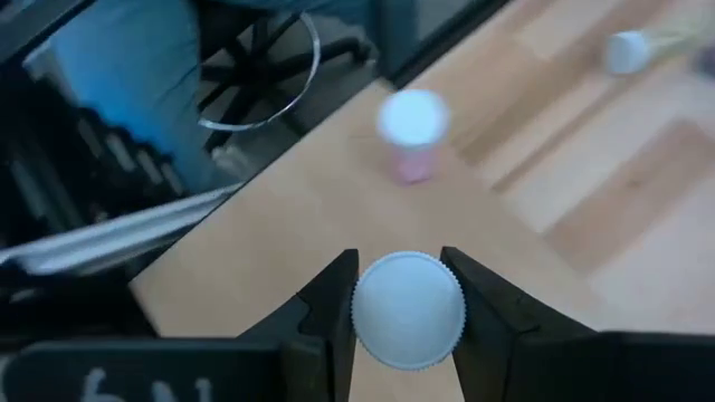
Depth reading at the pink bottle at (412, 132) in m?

0.147 metres

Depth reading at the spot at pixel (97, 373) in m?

0.037 metres

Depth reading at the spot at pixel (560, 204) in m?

0.236 metres

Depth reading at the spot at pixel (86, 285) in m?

0.193 metres

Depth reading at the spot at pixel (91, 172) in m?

0.294 metres

